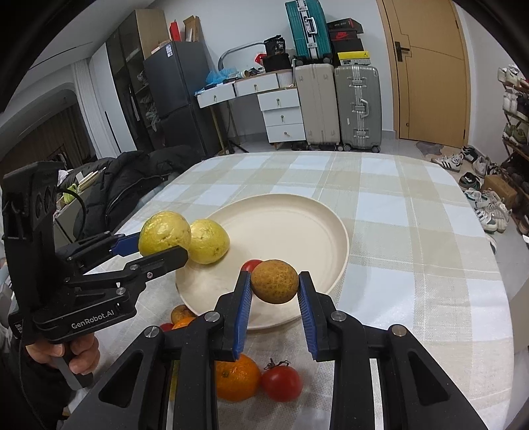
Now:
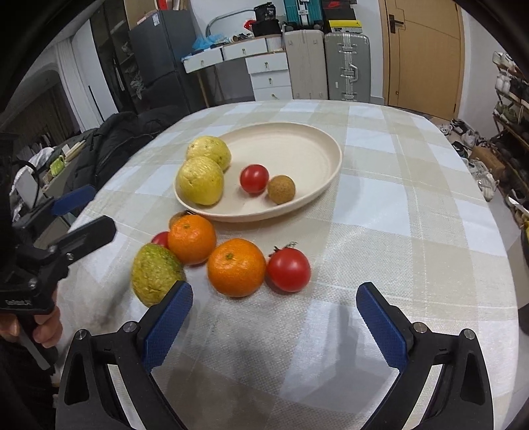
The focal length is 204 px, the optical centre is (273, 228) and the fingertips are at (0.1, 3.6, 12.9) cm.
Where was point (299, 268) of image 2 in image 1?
[291, 385]
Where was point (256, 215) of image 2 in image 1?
[252, 328]
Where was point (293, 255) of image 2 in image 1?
[286, 374]
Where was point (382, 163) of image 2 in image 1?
[393, 243]
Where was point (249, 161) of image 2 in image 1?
[250, 249]
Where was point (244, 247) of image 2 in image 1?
[239, 365]
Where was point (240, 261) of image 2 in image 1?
[235, 378]
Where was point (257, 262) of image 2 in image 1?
[251, 377]
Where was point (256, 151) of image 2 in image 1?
[258, 231]
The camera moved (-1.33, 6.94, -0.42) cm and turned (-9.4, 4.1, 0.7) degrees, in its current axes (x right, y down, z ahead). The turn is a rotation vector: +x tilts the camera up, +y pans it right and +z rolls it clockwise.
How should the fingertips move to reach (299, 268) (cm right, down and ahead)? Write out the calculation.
Match in image 1: (291, 385)
Lens distortion: too large to triangulate
Estimated depth ~ 13.7 cm
Right of the camera = (x - centre x) * depth / focal length = (299 - 273) * 13.7 / 204 = 1.7 cm
Down from the camera = (y - centre y) * depth / focal length = (268 - 228) * 13.7 / 204 = 2.7 cm
From the fingertips = (right, down, depth) - fingertips = (1.7, 2.7, 13.7) - (0.1, 3.6, 12.9) = (1.6, -0.9, 0.8) cm
If I closed now, would that point be between the fingertips? maybe
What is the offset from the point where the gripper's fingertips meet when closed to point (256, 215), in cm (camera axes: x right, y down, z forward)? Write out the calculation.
Match in image 1: (252, 328)
Lens distortion: too large to triangulate
Estimated depth ~ 17.2 cm
Right of the camera = (x - centre x) * depth / focal length = (256 - 273) * 17.2 / 204 = -1.4 cm
Down from the camera = (y - centre y) * depth / focal length = (215 - 228) * 17.2 / 204 = -1.1 cm
From the fingertips = (right, down, depth) - fingertips = (-1.4, -1.1, 17.2) - (0.1, 3.6, 12.9) = (-1.5, -4.7, 4.3) cm
If I closed now, would that point be between the fingertips? no
